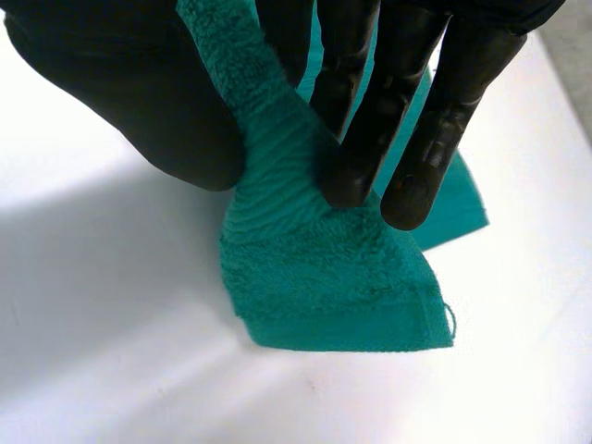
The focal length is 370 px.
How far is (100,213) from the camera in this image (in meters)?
0.19

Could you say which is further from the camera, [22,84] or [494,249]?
[494,249]

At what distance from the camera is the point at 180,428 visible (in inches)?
7.41

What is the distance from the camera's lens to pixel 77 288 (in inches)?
7.11

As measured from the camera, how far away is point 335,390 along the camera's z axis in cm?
23.9

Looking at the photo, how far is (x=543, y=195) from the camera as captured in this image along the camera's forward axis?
46.3 centimetres

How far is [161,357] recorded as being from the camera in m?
0.19

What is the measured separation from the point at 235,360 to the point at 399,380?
13.2 cm

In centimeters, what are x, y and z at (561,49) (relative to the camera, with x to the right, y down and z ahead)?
(43.9, -27.7, 58.9)

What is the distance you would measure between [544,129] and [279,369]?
52.2cm

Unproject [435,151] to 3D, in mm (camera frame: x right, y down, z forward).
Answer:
(45, -21, 115)

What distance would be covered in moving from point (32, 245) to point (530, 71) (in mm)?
656

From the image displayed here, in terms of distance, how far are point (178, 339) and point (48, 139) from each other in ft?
0.42

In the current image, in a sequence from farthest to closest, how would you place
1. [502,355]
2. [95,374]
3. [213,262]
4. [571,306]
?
[571,306] → [502,355] → [213,262] → [95,374]

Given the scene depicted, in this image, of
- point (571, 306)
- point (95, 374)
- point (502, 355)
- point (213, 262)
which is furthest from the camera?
point (571, 306)

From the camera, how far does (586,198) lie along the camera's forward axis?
0.54 metres

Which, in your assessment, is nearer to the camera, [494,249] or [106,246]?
[106,246]

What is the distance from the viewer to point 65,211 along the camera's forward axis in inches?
7.31

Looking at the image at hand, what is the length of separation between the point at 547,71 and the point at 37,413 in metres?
0.75

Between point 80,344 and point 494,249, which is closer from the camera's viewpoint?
point 80,344

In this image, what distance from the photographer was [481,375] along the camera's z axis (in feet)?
1.04

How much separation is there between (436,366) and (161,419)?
0.21 metres

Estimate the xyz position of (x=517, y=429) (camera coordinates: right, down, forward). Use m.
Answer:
(0.204, 0.192, 0.328)
